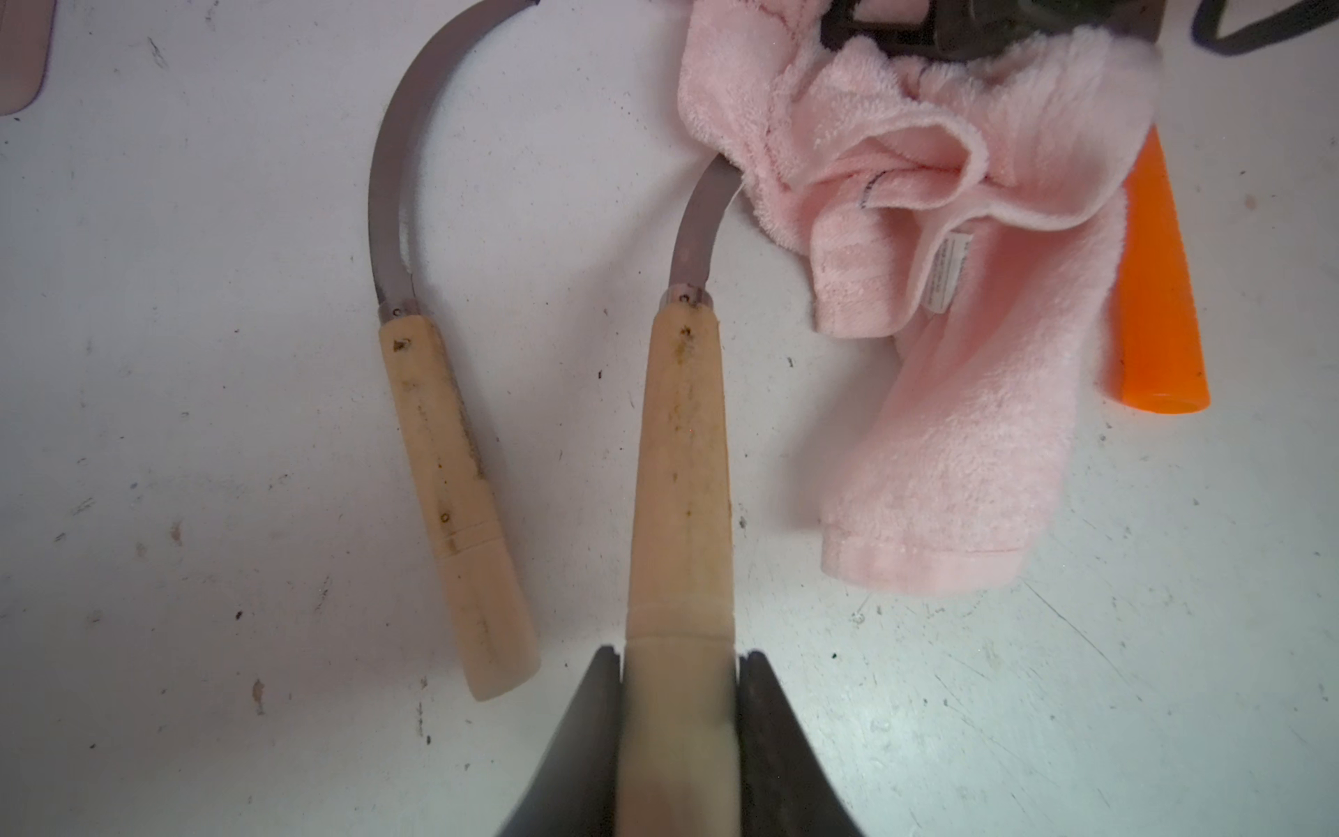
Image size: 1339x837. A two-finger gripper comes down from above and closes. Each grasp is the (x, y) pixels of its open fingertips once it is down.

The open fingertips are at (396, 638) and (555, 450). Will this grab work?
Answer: Yes

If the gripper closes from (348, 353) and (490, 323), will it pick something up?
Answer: Yes

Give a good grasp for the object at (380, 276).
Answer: [[370, 386], [484, 352]]

